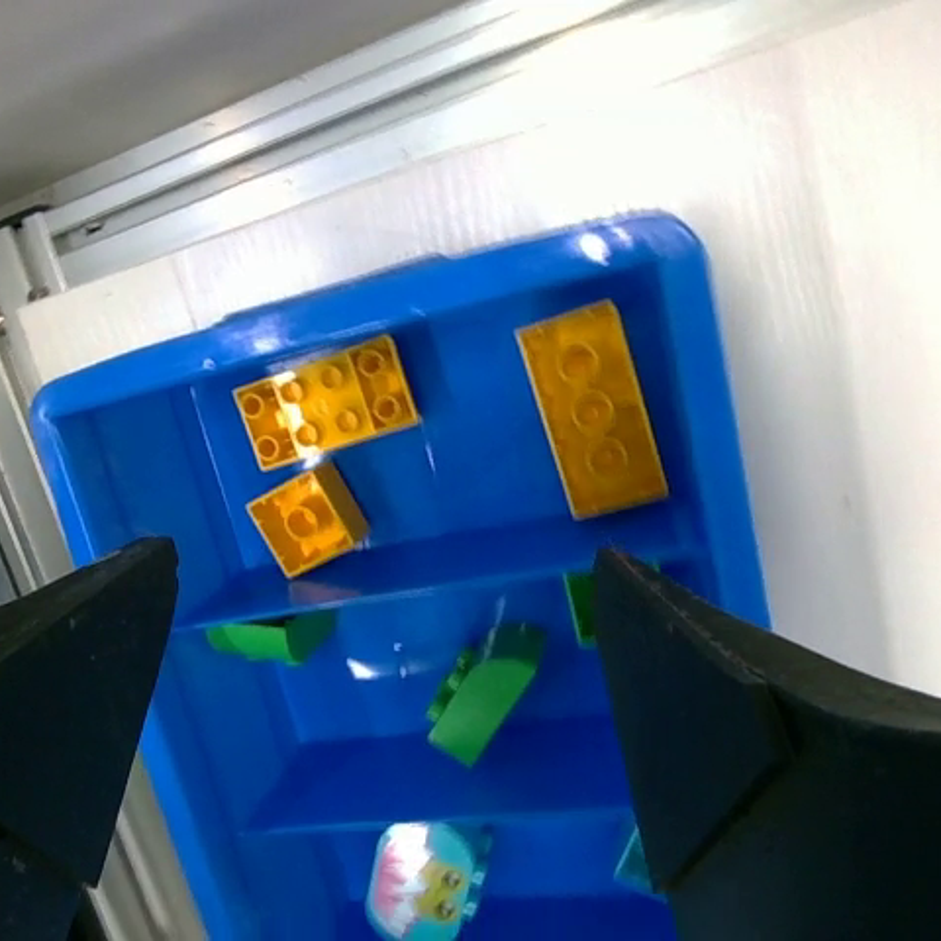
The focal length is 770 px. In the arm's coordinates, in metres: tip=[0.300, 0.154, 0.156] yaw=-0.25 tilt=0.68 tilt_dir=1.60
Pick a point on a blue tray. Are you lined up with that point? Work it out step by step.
Blue tray: pixel (281, 765)
Where the gripper would land if lowered vertically: (478, 438)
Gap right in the image ~ -0.075 m
Gap up in the image ~ -0.138 m
Image right, in the arm's axes = (cos(yaw), sin(yaw)) = (cos(-0.25), sin(-0.25)) = (0.969, -0.247)
Image up, in the arm's axes = (-sin(yaw), cos(yaw)) = (0.247, 0.969)
Move = gap right * image right + gap up * image up = -0.075 * (0.969, -0.247) + (-0.138) * (0.247, 0.969) = (-0.107, -0.115) m
Target = tip + move = (0.300, 0.154) + (-0.107, -0.115) = (0.193, 0.039) m
Length of the move = sqrt((-0.107)**2 + (-0.115)**2) = 0.157 m
Lined up (within 0.02 m)? 0.157 >= 0.02, so no
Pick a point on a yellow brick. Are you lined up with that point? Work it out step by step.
Yellow brick: pixel (577, 357)
Where the gripper would land if lowered vertically: (478, 438)
Gap right in the image ~ 0.034 m
Gap up in the image ~ 0.031 m
Image right, in the arm's axes = (cos(yaw), sin(yaw)) = (cos(-0.25), sin(-0.25)) = (0.969, -0.247)
Image up, in the arm's axes = (-sin(yaw), cos(yaw)) = (0.247, 0.969)
Move = gap right * image right + gap up * image up = 0.034 * (0.969, -0.247) + 0.031 * (0.247, 0.969) = (0.041, 0.022) m
Target = tip + move = (0.300, 0.154) + (0.041, 0.022) = (0.341, 0.176) m
Length of the move = sqrt(0.041**2 + 0.022**2) = 0.047 m
Lined up (within 0.02 m)? 0.047 >= 0.02, so no
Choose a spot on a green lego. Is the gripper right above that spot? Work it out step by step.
Green lego: pixel (491, 677)
Where the gripper would land if lowered vertically: (478, 438)
Gap right in the image ~ 0.011 m
Gap up in the image ~ -0.079 m
Image right, in the arm's axes = (cos(yaw), sin(yaw)) = (cos(-0.25), sin(-0.25)) = (0.969, -0.247)
Image up, in the arm's axes = (-sin(yaw), cos(yaw)) = (0.247, 0.969)
Move = gap right * image right + gap up * image up = 0.011 * (0.969, -0.247) + (-0.079) * (0.247, 0.969) = (-0.009, -0.079) m
Target = tip + move = (0.300, 0.154) + (-0.009, -0.079) = (0.291, 0.075) m
Length of the move = sqrt((-0.009)**2 + (-0.079)**2) = 0.080 m
Lined up (within 0.02 m)? 0.080 >= 0.02, so no
